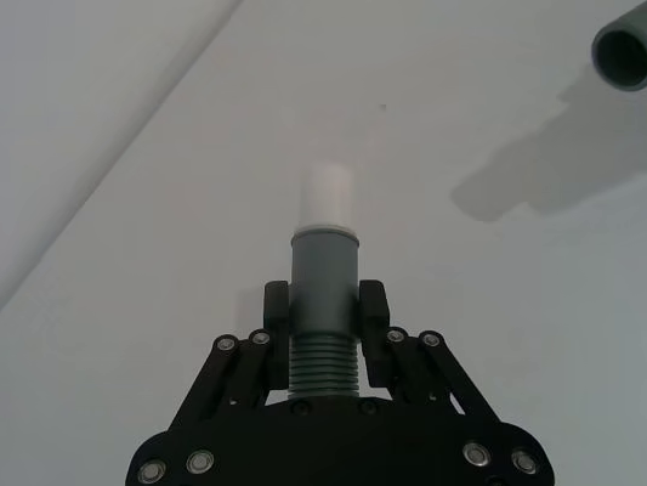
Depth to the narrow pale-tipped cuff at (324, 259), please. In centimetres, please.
15.0 centimeters
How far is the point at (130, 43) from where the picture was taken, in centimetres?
29.1 centimeters
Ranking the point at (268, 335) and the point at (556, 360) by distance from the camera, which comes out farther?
the point at (556, 360)
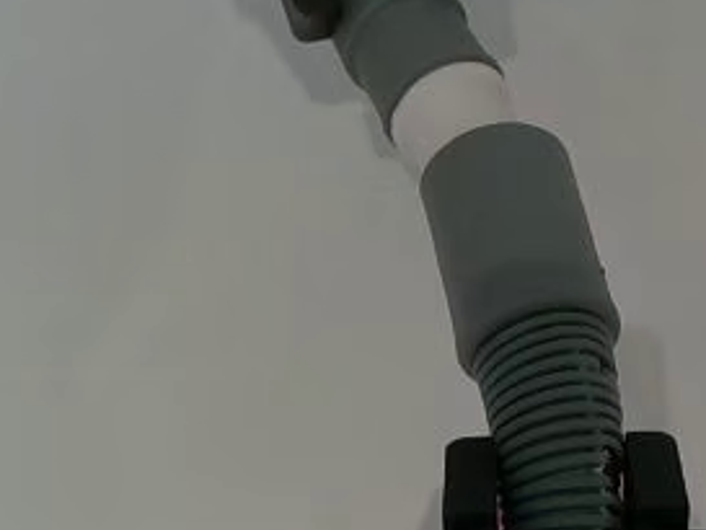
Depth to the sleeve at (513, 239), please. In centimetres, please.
16.8 centimeters
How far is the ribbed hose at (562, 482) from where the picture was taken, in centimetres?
15.2 centimeters
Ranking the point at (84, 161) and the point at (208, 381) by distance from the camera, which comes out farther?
the point at (84, 161)
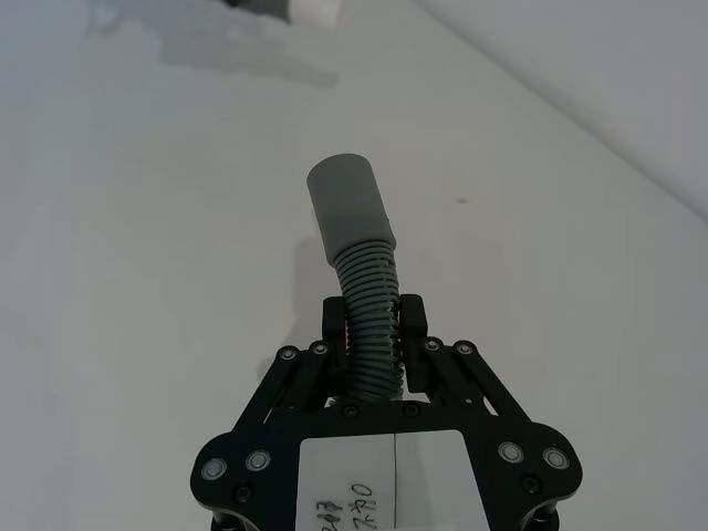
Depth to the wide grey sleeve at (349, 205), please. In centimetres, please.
16.7 centimeters
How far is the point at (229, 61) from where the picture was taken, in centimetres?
32.1 centimeters
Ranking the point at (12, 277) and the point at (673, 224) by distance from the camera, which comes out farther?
the point at (673, 224)
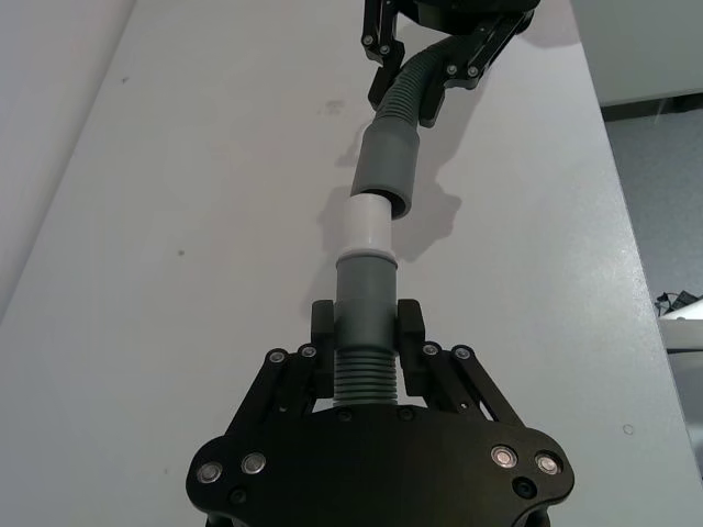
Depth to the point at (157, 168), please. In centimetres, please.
37.2 centimeters
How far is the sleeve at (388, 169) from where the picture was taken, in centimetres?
17.6 centimeters
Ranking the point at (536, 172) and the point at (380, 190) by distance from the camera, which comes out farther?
the point at (536, 172)
